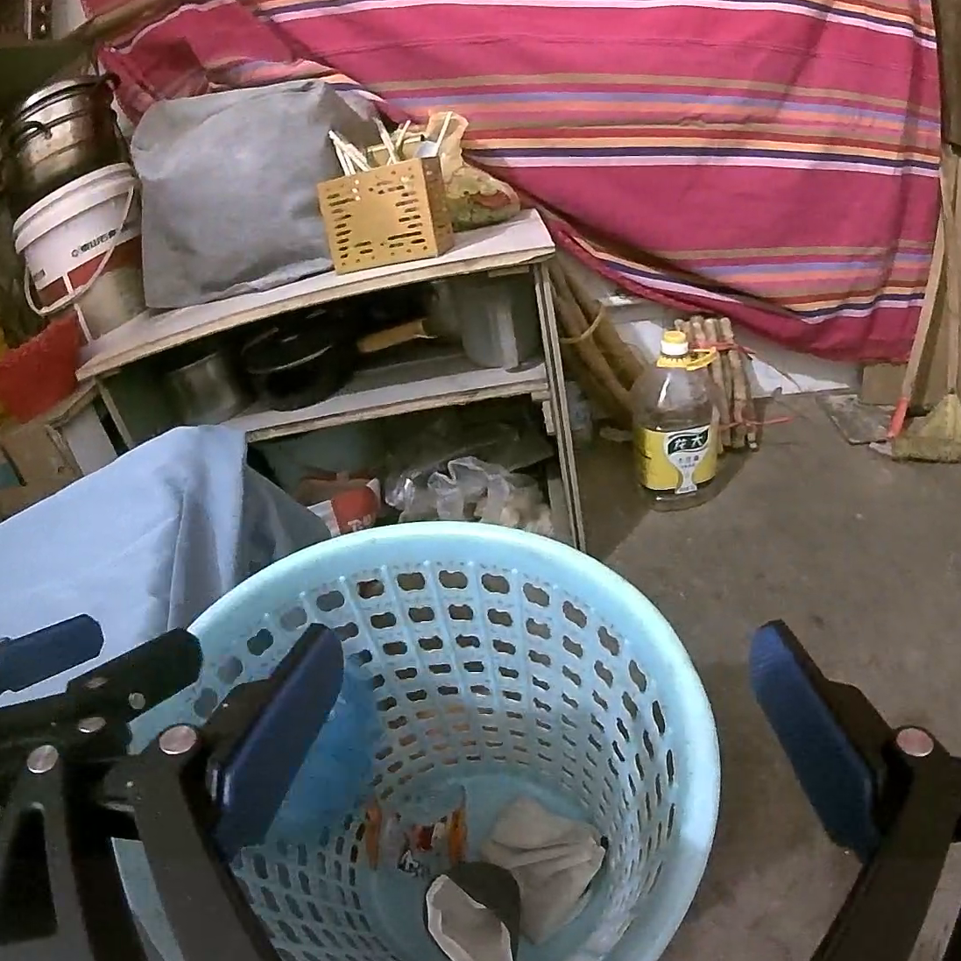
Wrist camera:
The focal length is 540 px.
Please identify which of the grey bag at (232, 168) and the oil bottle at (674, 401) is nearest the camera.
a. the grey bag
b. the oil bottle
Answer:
a
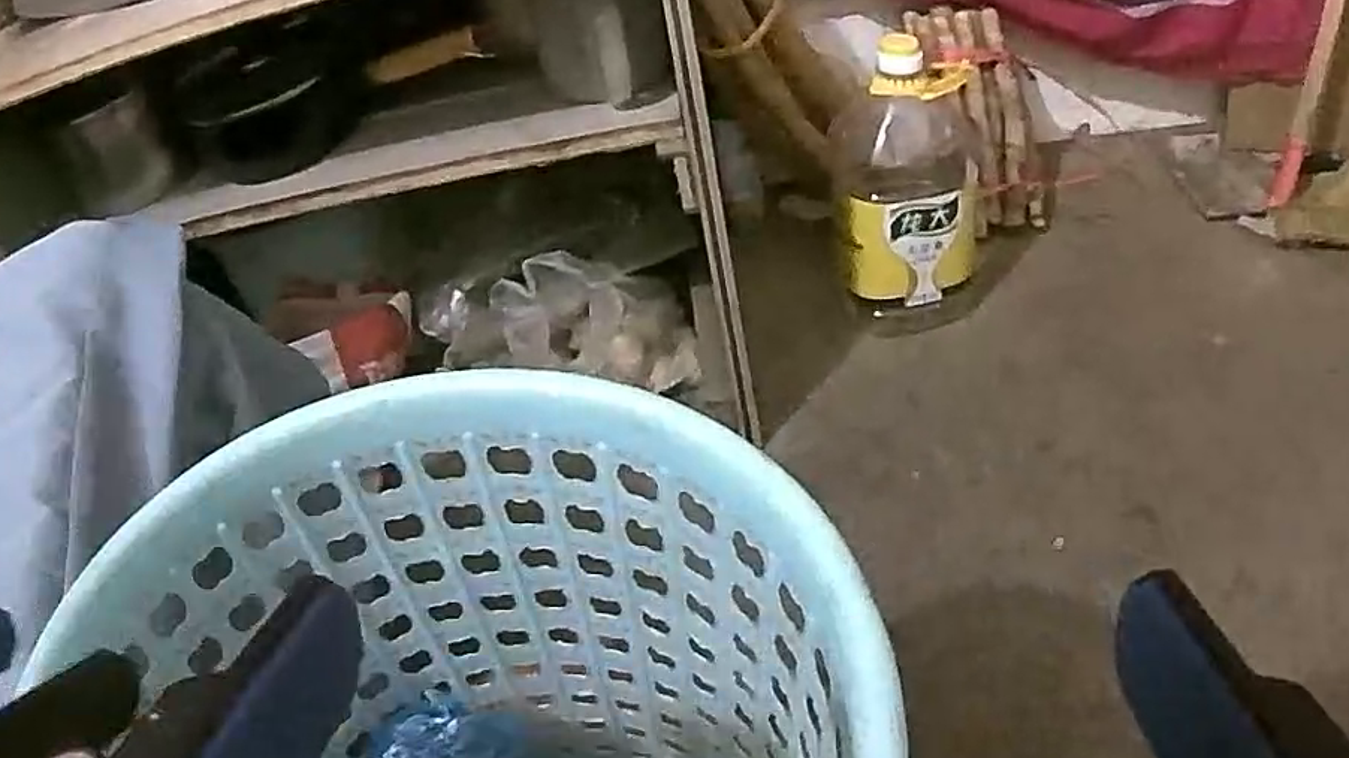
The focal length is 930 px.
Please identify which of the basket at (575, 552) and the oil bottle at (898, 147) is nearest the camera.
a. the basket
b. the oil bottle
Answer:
a
